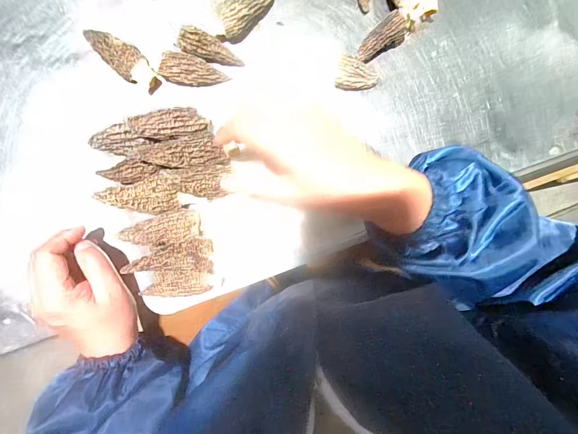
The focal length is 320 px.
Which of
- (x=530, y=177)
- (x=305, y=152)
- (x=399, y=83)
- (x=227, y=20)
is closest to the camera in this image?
(x=305, y=152)

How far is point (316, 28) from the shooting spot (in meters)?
0.37

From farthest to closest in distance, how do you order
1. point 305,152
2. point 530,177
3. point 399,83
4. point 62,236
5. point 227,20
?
point 530,177
point 399,83
point 227,20
point 62,236
point 305,152

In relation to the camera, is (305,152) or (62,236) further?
(62,236)

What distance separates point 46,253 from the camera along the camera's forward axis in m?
0.28

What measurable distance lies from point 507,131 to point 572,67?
0.11 m

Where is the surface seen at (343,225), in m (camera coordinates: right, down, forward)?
(0.060, 0.010, 0.347)

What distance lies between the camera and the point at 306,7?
36.5 centimetres

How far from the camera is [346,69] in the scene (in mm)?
350

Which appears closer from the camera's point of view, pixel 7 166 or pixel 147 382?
pixel 147 382

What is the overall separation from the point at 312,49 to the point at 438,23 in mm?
158

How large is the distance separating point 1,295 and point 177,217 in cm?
21.3

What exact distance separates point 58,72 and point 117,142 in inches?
4.94

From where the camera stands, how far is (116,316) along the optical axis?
0.30 metres

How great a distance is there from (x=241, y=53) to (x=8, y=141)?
27.6cm

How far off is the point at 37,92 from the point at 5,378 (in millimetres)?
1434

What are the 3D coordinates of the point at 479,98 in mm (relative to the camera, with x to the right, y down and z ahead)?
(233, -144, 387)

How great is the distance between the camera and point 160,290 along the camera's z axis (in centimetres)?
30.5

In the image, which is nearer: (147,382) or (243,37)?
(147,382)

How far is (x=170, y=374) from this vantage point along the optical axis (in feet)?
1.08

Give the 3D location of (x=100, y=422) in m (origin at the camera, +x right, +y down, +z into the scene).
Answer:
(-0.166, 0.181, 0.280)

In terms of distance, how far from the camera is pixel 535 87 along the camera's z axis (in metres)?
0.39

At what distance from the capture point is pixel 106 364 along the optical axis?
300mm
